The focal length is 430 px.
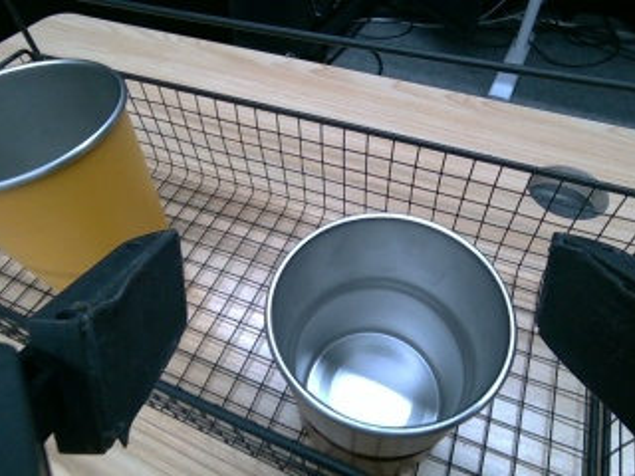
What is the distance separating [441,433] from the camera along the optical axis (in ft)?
0.389

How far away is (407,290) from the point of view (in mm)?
189

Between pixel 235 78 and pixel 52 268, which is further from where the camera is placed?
pixel 235 78

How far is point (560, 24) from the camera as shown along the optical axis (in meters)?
1.671

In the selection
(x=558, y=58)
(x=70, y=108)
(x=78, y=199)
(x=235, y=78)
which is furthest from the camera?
(x=558, y=58)

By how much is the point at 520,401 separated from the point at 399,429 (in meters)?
0.113

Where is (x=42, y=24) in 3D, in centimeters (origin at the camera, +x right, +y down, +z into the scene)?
(-29.8, -23.2, 46.9)

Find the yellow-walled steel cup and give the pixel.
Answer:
(34,157)

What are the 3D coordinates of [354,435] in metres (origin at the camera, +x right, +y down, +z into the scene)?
(0.010, 0.056, 0.121)

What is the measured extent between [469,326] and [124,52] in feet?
1.366

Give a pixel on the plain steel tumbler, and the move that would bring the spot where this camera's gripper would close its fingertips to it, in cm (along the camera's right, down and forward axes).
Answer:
(389, 328), offset (2.5, 3.6, 10.1)

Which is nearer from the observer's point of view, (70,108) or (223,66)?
(70,108)

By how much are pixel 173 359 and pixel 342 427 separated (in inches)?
5.10

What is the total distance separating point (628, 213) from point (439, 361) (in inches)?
6.67

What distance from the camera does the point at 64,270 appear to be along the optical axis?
184 millimetres

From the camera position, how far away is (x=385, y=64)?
1.593 meters

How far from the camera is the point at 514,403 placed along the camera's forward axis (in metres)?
0.198

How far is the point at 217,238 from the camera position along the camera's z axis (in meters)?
0.271

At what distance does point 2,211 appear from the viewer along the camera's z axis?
5.87 inches
